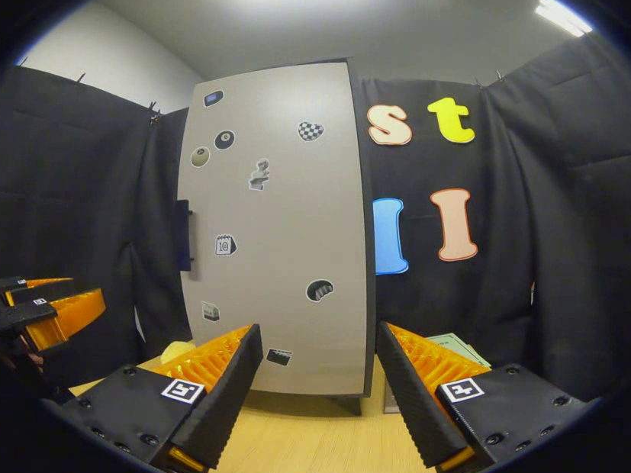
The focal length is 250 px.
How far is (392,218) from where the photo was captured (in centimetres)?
86.8

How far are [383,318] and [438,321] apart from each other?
235 mm

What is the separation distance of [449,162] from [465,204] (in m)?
0.21

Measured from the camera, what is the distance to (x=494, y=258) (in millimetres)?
789

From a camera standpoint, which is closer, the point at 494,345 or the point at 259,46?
the point at 494,345

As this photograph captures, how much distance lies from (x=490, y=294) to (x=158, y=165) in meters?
1.52

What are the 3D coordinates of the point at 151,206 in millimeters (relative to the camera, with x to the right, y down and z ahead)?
(-656, -129, 811)

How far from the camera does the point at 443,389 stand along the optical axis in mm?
66

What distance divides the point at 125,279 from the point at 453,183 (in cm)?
144.4

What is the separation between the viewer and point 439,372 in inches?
3.32

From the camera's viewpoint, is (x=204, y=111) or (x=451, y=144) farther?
(x=451, y=144)

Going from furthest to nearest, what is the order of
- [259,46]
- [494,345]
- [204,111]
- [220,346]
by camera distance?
[259,46] → [494,345] → [204,111] → [220,346]

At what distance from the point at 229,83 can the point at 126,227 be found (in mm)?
881

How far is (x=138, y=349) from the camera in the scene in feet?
2.66

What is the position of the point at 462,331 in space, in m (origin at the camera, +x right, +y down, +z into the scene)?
(0.620, 0.465, 0.829)

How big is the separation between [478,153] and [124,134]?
174.6cm

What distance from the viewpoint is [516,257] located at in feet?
2.39

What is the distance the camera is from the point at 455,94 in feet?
2.80

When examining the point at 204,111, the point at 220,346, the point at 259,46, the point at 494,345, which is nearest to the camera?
the point at 220,346

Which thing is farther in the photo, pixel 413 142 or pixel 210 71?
pixel 210 71

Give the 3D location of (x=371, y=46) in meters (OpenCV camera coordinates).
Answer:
(0.314, -1.221, 0.955)

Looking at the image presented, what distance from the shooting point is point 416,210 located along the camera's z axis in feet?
2.84

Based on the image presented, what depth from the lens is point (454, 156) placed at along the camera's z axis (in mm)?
853
